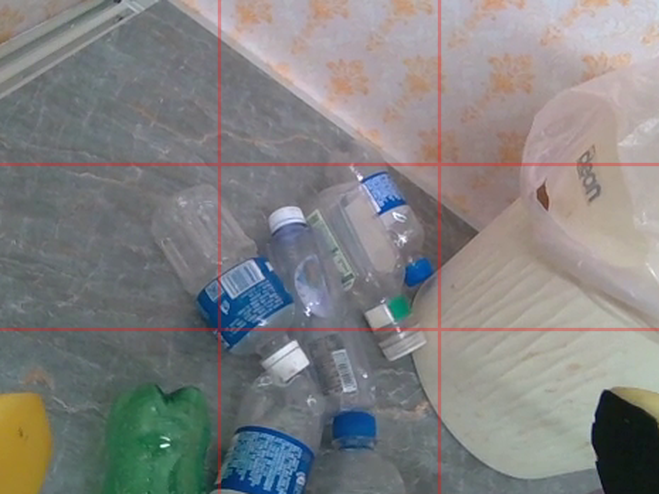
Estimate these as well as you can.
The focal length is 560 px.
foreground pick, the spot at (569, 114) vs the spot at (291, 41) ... The spot at (569, 114).
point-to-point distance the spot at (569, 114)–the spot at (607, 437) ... 33.0 cm.
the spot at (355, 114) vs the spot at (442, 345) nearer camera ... The spot at (442, 345).
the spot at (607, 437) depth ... 9.3 cm.
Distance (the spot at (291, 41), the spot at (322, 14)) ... 5.4 cm.
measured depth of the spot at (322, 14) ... 62.9 cm.
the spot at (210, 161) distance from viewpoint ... 53.1 cm.
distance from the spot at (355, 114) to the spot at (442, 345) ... 33.0 cm.
